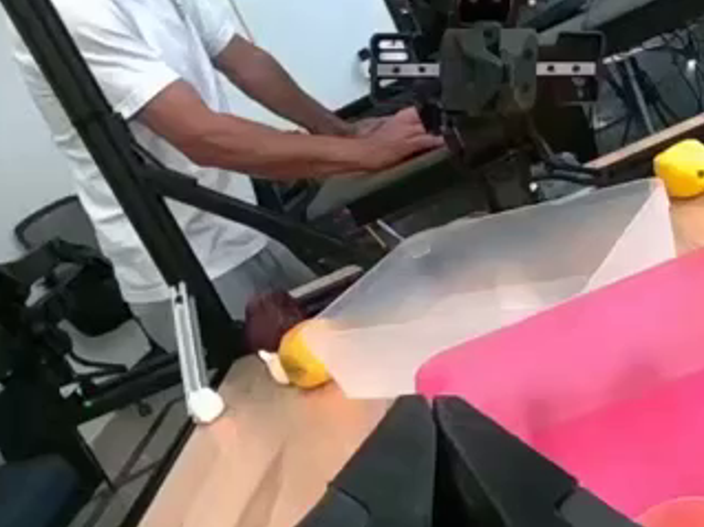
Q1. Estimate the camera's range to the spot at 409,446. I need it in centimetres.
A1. Maybe 8.5 centimetres.

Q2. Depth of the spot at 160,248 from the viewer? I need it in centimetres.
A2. Close to 79.6 centimetres.

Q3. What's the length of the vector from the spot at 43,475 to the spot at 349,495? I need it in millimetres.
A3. It comes to 2008 millimetres.

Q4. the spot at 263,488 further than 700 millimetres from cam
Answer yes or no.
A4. No

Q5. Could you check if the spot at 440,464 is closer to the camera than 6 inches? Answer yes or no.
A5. Yes

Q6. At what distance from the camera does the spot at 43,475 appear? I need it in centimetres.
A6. Approximately 183.9 centimetres.

